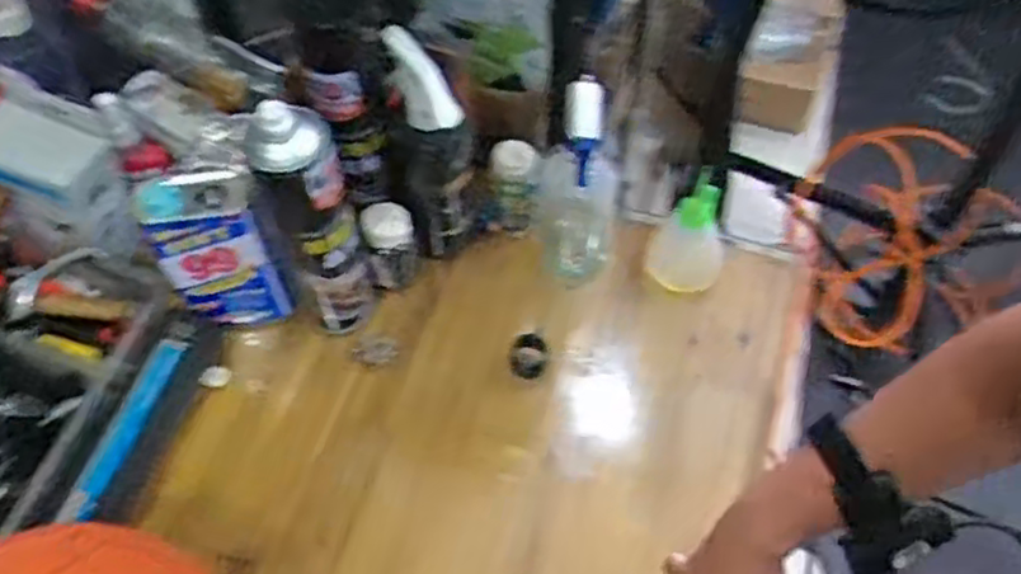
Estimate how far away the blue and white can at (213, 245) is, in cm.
76.6
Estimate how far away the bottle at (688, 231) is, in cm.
83.5
